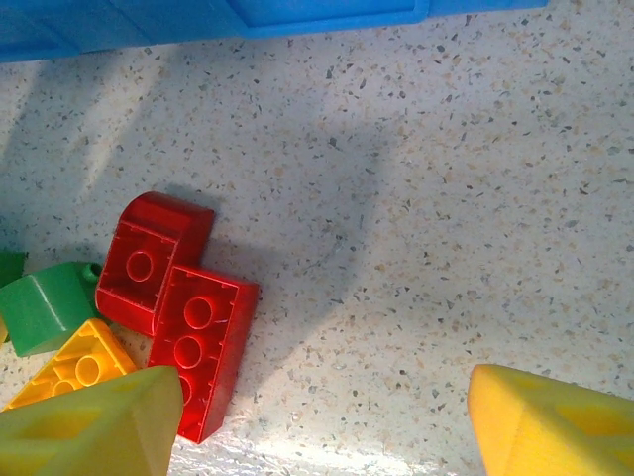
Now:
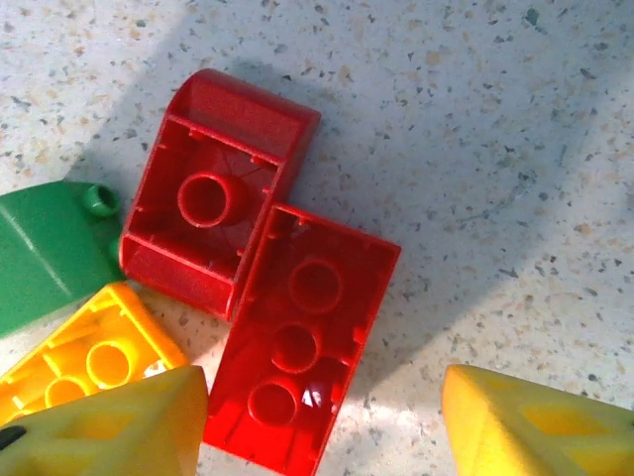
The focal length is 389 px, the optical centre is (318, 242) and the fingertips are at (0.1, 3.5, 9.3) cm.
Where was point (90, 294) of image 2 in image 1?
[80, 326]
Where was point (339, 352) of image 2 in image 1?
[213, 352]
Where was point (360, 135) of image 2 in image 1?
[240, 220]
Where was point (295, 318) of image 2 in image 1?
[188, 333]
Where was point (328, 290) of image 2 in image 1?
[206, 314]
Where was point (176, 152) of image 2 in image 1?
[126, 240]
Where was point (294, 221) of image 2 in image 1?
[185, 274]
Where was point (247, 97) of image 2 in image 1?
[161, 206]
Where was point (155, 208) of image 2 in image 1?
[114, 272]
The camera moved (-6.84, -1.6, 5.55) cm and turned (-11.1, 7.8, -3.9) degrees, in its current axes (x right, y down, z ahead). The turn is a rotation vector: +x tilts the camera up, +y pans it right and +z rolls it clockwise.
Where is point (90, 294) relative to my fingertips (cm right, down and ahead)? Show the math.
Match in image 1: (80, 326)
Lens distortion: small
With the camera's turn undone = (80, 326) rotated by (11.1, -7.8, 3.9) degrees = (3, 234)
Parallax in x = 3 - 90 = -87 px
Pixels from centre = 3 - 318 = -315 px
Depth = (focal length * move right - pixels from centre * move ahead) / parallax = (389 * (-6.84) - (-315) * 5.55) / (-87) = (-2660.76 - (-1748.25)) / (-87) = -912.51 / (-87) = 10.5 cm
Right of the camera = (x - centre x) * depth / focal length = (90 - 318) * 10.5 / 389 = -6.2 cm
Down from the camera = (y - centre y) * depth / focal length = (294 - 242) * 10.5 / 389 = 1.4 cm
From the fingertips = (right, down, depth) - fingertips = (-6.2, 1.4, 10.5) - (0.1, 3.5, 9.3) = (-6.3, -2.1, 1.2) cm
Between the fingers? no
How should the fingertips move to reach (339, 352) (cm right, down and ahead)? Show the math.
Match in image 1: (213, 352)
Lens distortion: small
With the camera's turn undone = (213, 352) rotated by (11.1, -7.8, 3.9) degrees = (153, 268)
Parallax in x = 153 - 339 = -186 px
Pixels from centre = 153 - 318 = -165 px
Depth = (focal length * move right - pixels from centre * move ahead) / parallax = (389 * (-6.84) - (-165) * 5.55) / (-186) = (-2660.76 - (-915.75)) / (-186) = -1745.01 / (-186) = 9.4 cm
Right of the camera = (x - centre x) * depth / focal length = (339 - 318) * 9.4 / 389 = 0.5 cm
Down from the camera = (y - centre y) * depth / focal length = (352 - 242) * 9.4 / 389 = 2.7 cm
From the fingertips = (right, down, depth) - fingertips = (0.5, 2.7, 9.4) - (0.1, 3.5, 9.3) = (0.4, -0.8, 0.1) cm
Between the fingers? yes
